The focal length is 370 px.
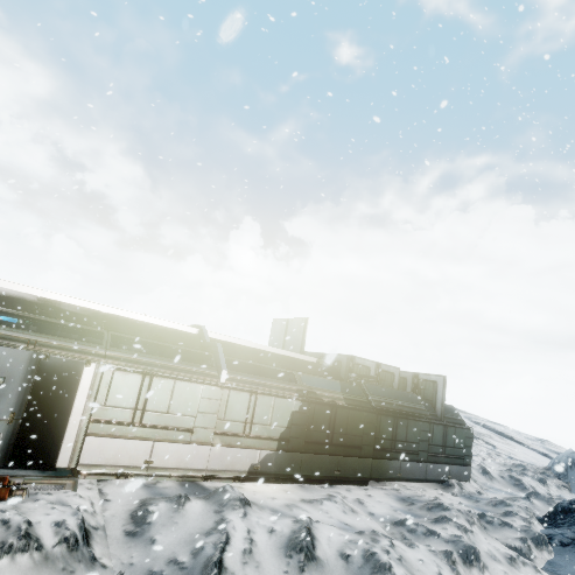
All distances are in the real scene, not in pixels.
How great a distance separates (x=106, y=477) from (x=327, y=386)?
862cm

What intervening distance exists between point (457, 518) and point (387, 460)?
3.45 meters

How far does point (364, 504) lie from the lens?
12470 millimetres

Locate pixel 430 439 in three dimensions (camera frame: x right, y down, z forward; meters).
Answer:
(6.51, 7.03, 17.33)

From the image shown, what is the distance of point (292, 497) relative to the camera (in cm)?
1145

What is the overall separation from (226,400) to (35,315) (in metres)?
6.04

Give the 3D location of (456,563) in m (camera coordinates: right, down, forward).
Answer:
(4.44, 7.36, 9.97)

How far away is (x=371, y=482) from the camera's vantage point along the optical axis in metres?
15.9

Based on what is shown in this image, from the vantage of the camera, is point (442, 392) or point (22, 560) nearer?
point (22, 560)

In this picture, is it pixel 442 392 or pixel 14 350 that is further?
pixel 442 392

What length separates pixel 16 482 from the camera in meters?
7.69

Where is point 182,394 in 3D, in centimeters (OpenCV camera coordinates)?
(-315, 325, 1087)

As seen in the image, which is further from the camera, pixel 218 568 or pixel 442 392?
pixel 442 392

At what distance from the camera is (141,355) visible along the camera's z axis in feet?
35.9

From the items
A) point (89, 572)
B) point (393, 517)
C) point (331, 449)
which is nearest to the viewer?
point (89, 572)

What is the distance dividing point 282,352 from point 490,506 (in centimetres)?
1063

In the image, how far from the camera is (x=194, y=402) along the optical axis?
11.0m

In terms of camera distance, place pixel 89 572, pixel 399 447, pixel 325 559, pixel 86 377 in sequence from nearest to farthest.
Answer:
pixel 89 572 → pixel 325 559 → pixel 86 377 → pixel 399 447

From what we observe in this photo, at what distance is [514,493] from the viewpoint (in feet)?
65.6

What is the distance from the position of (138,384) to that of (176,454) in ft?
7.83

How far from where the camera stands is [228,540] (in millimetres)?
7498

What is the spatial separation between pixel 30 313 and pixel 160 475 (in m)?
6.09

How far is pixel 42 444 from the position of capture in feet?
29.0
